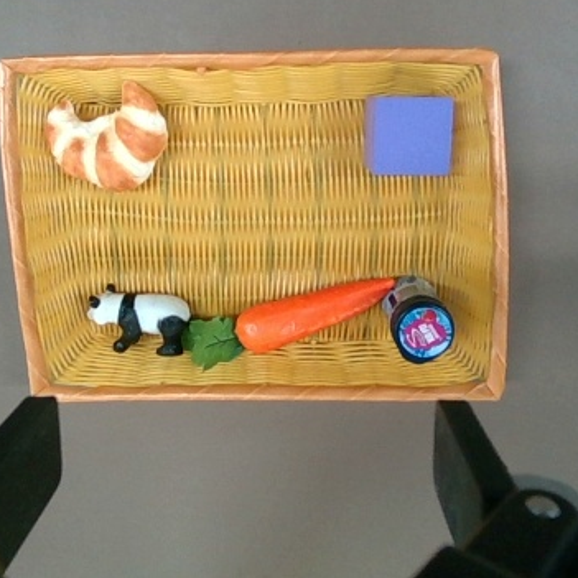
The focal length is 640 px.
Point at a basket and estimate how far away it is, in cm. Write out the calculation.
Position in the image: (261, 206)
Endpoints: (9, 224), (506, 224)
Size in the image = 506 − 9 = 497 px
Real size ≈ 39.6 cm
Depth = focal length × real size / size in the image = 640 × 39.6 / 497 = 51.0 cm
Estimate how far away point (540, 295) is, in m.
0.57
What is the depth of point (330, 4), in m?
0.55
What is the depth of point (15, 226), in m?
0.51
